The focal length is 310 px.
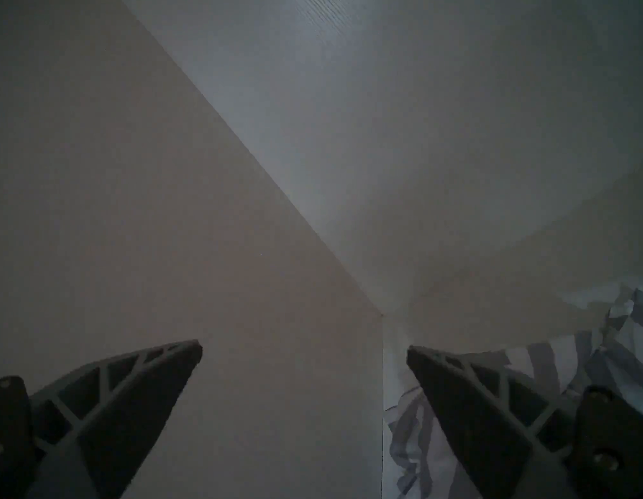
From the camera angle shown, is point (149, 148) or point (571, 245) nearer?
point (149, 148)

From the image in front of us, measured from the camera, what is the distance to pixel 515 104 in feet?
1.24

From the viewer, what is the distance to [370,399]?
39.3cm

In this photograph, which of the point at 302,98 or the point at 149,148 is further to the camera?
the point at 302,98

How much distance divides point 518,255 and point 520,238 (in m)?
0.03

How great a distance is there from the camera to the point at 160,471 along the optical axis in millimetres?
169

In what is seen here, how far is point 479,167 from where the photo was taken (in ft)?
1.38

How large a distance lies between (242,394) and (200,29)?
17.70 inches

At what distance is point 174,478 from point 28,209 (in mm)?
205

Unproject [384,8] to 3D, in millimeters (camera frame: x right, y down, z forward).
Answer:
(79, -294, 353)

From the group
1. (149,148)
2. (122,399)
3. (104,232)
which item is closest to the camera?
(122,399)

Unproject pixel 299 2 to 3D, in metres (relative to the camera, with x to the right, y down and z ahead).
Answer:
(-0.024, -0.309, 0.360)

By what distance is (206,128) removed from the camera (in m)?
0.39

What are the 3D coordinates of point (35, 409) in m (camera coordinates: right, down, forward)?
(-0.061, 0.034, 0.052)

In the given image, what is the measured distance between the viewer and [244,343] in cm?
27.9

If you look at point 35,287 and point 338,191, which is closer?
point 35,287

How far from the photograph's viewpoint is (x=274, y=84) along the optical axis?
1.330 feet

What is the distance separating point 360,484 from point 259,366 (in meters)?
0.17

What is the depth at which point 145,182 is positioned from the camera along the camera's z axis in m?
0.27

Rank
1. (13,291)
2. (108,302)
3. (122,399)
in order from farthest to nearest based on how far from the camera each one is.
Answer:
(108,302), (13,291), (122,399)

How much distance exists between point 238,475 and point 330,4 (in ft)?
1.64

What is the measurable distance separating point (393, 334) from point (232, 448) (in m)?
0.33

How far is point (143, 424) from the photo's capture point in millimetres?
74
